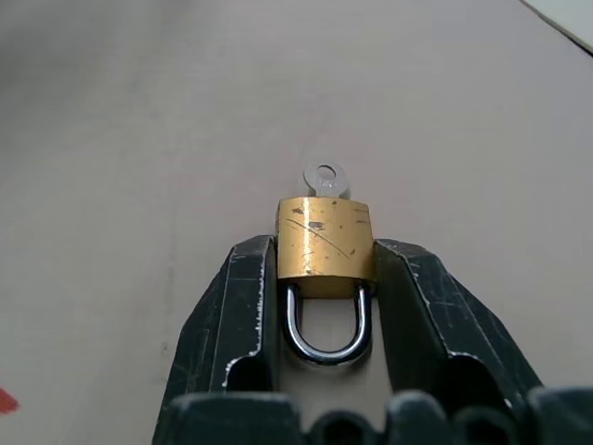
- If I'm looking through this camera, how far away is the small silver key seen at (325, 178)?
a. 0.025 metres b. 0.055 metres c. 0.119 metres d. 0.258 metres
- c
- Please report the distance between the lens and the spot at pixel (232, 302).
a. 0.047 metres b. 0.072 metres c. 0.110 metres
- b
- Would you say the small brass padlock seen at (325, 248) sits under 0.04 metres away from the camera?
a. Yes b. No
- b
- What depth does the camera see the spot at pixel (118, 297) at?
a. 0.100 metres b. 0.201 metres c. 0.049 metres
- a
